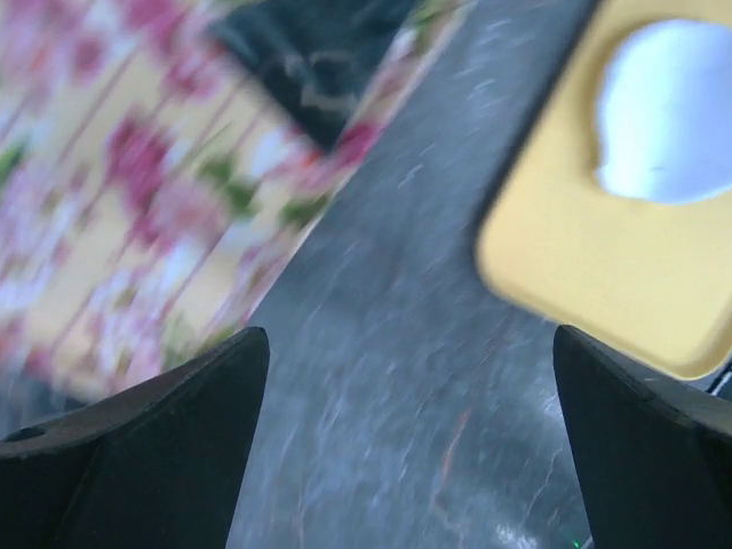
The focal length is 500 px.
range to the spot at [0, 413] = 0.28 m
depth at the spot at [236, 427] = 0.13 m
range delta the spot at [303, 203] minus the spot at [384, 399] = -0.05 m
